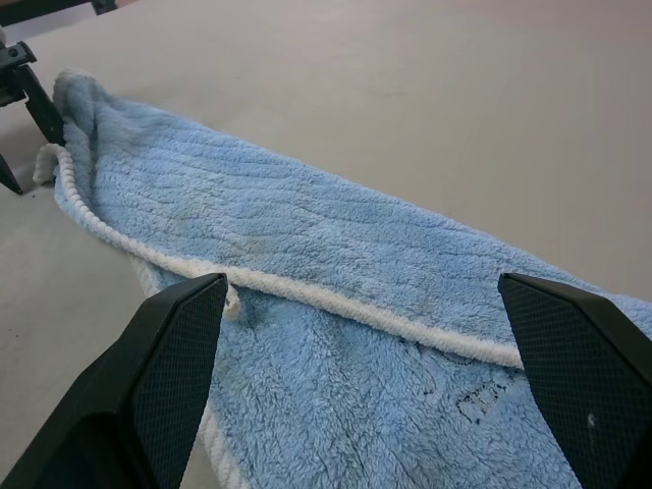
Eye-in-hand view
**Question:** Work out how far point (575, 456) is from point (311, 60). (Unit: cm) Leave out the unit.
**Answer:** 37.5

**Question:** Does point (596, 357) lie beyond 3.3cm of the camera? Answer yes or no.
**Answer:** yes

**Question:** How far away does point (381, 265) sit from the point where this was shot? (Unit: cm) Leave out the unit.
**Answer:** 18.7

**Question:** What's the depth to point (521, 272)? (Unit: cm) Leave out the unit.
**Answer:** 17.6

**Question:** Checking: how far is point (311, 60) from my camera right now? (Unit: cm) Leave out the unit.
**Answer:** 37.7

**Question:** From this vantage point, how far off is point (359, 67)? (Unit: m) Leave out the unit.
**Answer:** 0.357

